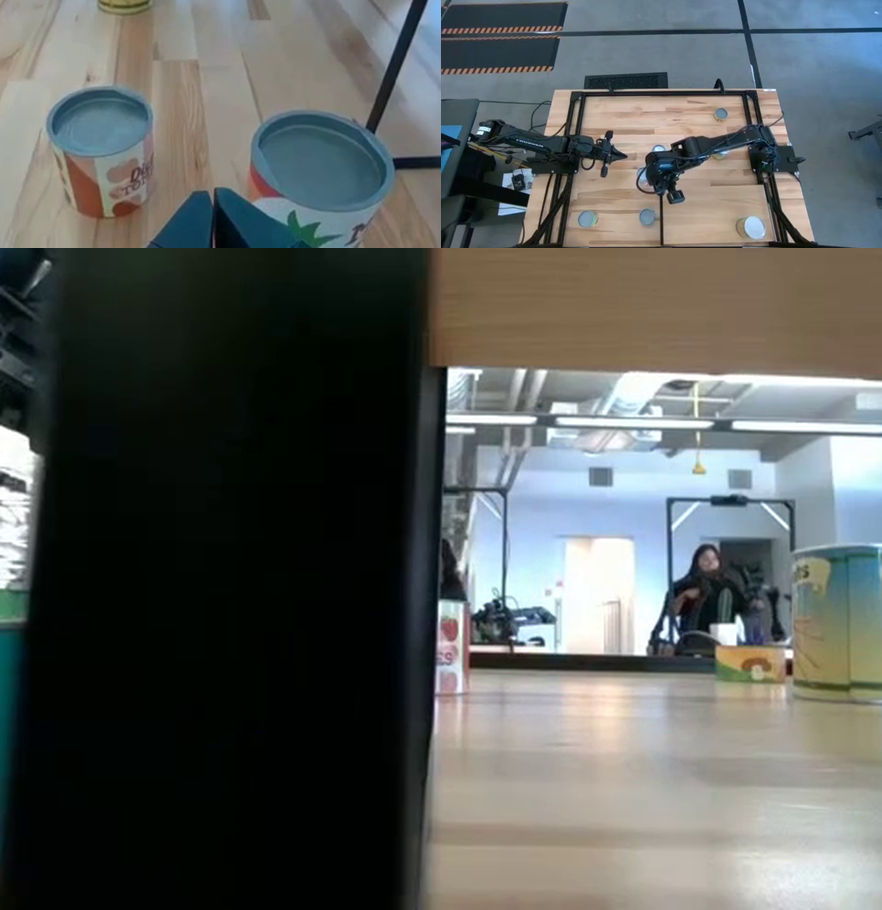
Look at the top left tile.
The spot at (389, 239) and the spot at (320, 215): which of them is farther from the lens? the spot at (389, 239)
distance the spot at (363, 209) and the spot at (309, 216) approximately 2.2 centimeters
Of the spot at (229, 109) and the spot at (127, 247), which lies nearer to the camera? the spot at (127, 247)
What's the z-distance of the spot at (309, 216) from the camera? approximately 18.0 centimeters
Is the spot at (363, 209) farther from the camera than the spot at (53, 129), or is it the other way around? the spot at (53, 129)
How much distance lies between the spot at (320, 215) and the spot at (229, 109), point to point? approximately 18.7 centimeters
